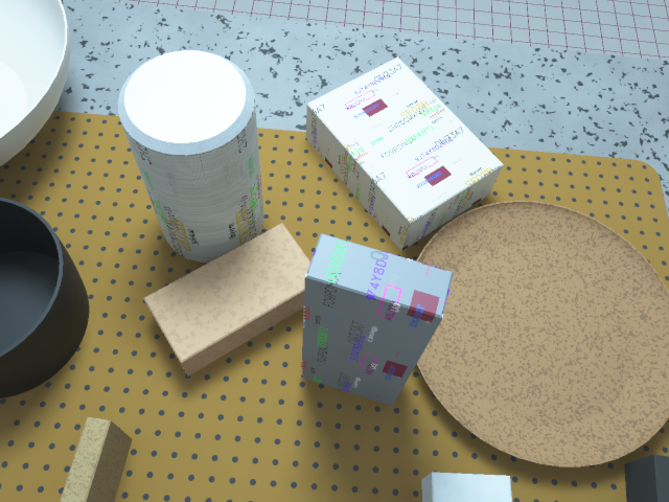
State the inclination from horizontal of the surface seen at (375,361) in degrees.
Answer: 90°
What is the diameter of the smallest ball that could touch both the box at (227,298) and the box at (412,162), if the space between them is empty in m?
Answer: 0.060 m
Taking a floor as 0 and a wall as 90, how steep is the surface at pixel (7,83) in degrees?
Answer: 0°
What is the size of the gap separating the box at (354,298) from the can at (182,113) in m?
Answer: 0.074 m
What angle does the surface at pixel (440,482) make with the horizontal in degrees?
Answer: 0°
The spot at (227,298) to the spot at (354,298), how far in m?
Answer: 0.131 m
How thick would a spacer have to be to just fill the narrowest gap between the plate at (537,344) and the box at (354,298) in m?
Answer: 0.007 m
